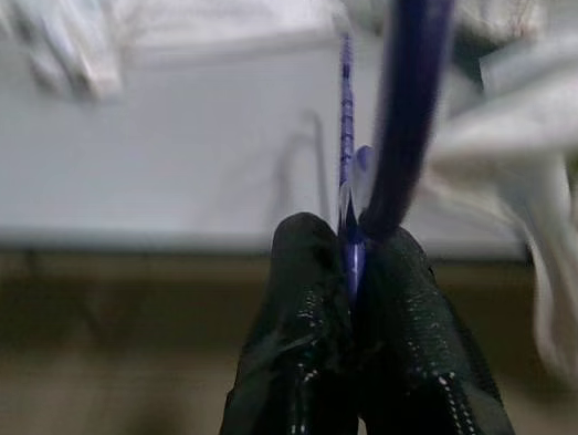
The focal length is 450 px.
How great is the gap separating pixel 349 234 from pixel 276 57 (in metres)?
0.377

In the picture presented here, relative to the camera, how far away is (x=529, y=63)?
0.266 m

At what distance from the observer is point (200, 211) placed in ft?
0.862

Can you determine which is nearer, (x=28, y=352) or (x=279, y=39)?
(x=279, y=39)

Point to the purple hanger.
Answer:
(407, 92)

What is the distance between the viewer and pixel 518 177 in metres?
0.225

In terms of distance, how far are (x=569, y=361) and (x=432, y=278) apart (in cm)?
21.9

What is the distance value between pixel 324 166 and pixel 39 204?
0.581 ft

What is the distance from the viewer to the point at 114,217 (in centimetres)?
26.1

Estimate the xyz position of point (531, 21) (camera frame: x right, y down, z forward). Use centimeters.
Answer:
(21.6, -17.5, 37.5)

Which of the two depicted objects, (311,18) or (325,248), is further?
(311,18)

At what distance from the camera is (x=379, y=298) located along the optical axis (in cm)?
6.7

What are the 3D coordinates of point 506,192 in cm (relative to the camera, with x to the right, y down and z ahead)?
(11.9, -1.4, 23.3)

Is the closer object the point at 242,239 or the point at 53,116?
the point at 242,239

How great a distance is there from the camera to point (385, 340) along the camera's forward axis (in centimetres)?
6.2

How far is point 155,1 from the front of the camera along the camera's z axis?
1.386 feet

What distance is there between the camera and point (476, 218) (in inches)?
9.65

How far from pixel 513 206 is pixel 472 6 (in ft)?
0.782
